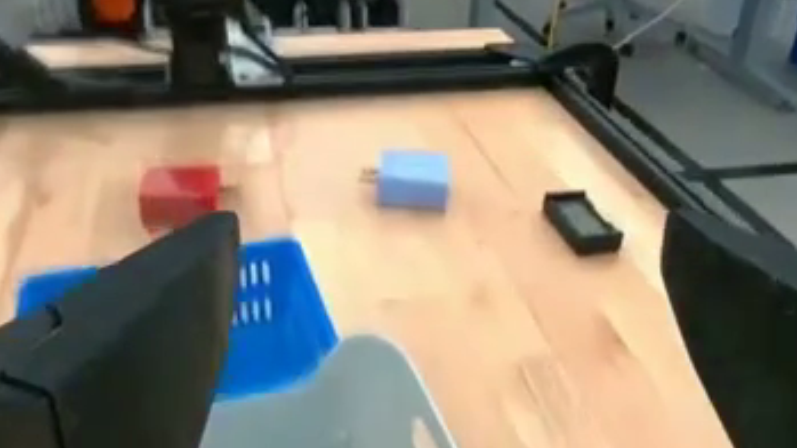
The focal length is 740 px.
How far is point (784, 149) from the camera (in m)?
2.47
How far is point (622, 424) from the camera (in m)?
0.39
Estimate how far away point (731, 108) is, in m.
2.75
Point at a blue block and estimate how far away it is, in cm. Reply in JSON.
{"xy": [412, 168], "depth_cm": 56.6}
